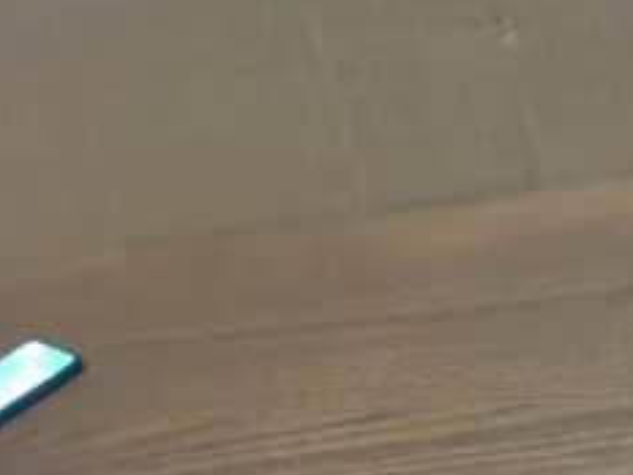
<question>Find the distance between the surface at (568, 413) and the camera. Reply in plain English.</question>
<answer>It's about 39.6 cm away.</answer>
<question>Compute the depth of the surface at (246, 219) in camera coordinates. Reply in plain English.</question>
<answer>Somewhere near 76.2 cm.</answer>
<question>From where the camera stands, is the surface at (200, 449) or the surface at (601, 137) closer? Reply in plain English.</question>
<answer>Looks like the surface at (200, 449).</answer>
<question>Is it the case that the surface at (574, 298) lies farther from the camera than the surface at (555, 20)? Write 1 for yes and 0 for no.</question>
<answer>0</answer>
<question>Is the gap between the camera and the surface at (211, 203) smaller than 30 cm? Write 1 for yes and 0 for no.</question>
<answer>0</answer>
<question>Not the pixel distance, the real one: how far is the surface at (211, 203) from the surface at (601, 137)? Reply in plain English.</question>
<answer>33.2 cm</answer>
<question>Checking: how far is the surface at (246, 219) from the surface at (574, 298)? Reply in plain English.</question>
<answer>About 34.6 cm apart.</answer>
